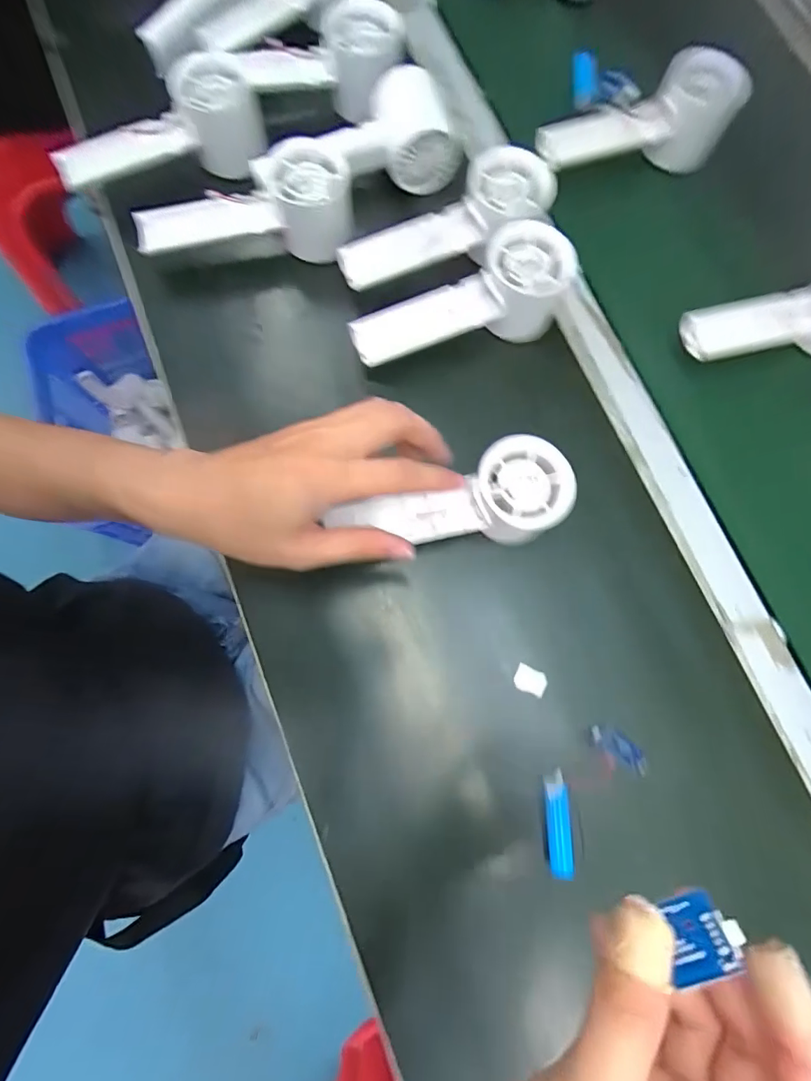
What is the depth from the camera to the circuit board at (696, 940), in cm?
15.6
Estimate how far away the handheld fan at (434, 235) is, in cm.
35.2
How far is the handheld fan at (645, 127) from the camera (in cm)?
38.4
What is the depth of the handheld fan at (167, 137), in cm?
38.3
